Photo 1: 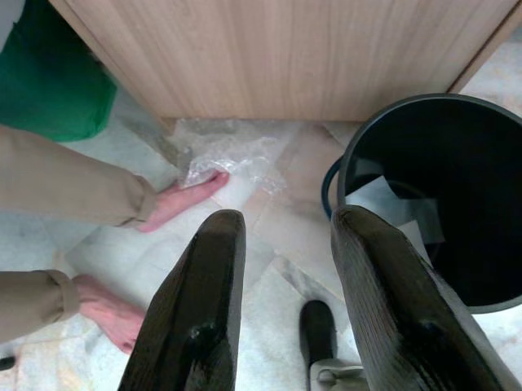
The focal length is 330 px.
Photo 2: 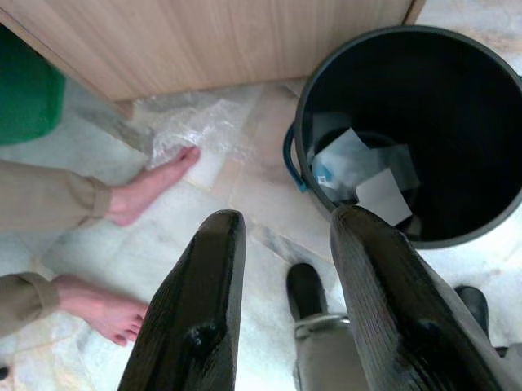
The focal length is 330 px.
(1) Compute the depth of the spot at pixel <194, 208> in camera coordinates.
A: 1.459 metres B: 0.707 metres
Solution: B
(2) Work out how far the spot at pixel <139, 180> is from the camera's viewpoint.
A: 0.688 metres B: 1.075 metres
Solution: A
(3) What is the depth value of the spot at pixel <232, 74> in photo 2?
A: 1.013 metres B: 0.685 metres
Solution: B
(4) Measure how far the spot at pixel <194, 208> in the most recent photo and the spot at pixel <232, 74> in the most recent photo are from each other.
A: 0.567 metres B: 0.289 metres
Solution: B
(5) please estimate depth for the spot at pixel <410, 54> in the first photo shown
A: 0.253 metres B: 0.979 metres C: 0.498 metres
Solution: C
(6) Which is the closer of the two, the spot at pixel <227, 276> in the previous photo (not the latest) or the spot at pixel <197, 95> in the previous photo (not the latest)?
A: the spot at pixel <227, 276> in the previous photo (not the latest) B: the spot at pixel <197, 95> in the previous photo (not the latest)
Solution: A
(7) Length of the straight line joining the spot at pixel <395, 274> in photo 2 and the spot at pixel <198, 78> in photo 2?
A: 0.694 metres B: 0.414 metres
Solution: A
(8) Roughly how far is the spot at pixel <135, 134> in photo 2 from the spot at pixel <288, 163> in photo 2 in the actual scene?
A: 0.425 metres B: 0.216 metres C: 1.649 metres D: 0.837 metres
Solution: A
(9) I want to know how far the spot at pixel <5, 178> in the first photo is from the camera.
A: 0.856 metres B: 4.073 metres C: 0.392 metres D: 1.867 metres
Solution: C
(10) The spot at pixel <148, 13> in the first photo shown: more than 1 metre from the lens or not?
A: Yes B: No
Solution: B
